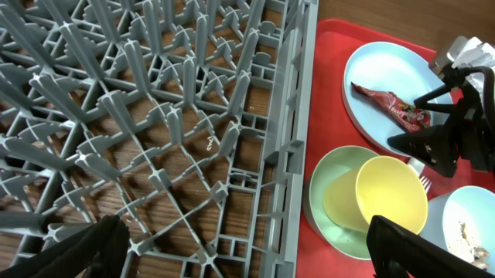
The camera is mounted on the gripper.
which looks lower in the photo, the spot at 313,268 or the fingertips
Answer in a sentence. The spot at 313,268 is lower in the photo.
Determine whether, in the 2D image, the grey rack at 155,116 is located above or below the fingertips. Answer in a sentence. The grey rack at 155,116 appears above the fingertips in the 2D image.
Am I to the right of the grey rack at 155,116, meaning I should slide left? yes
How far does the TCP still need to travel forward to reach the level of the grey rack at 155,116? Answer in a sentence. The forward distance from the fingertips along the gripper's axis to the grey rack at 155,116 is 18.8 centimetres.
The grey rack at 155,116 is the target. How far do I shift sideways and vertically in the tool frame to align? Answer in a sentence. To line the gripper up with the grey rack at 155,116 in its own frame, it should move 10.2 centimetres to the left and 2.6 centimetres down.
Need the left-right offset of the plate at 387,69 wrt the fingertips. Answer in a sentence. The side-to-side move that centers the gripper on the plate at 387,69 is 21.9 centimetres to the right.
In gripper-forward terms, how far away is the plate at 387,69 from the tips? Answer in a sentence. To be level with the plate at 387,69, the gripper must still advance 33.2 centimetres.
